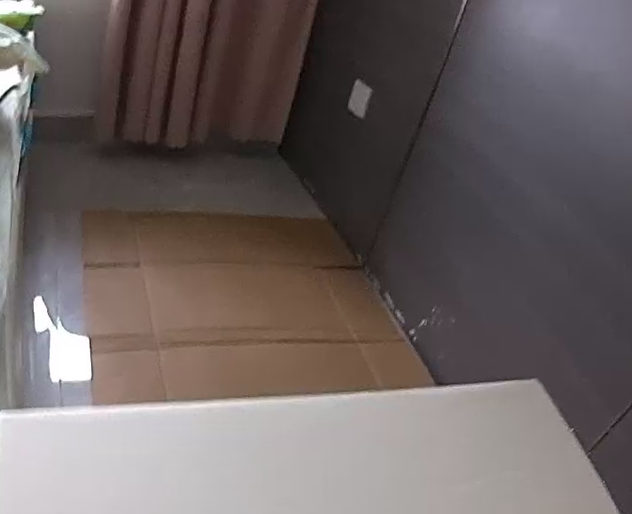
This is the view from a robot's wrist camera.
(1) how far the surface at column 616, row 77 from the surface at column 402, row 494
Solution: Approx. 0.755 meters
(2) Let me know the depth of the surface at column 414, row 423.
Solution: Approx. 0.372 meters
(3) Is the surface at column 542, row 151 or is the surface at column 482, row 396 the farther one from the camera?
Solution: The surface at column 542, row 151
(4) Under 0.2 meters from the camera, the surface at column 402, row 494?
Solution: No
